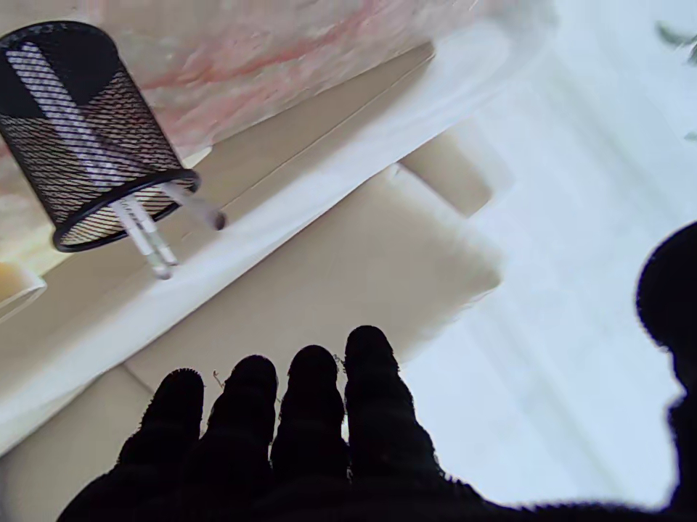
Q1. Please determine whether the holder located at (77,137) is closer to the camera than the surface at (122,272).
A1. Yes.

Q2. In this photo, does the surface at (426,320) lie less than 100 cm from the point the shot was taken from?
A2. Yes.

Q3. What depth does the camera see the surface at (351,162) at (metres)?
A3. The distance from the camera to the surface at (351,162) is 0.539 m.

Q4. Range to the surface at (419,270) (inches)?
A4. In camera coordinates, the surface at (419,270) has a depth of 20.7 in.

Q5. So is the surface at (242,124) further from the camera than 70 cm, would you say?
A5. No.

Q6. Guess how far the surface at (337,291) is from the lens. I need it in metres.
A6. The distance from the camera to the surface at (337,291) is 0.500 m.

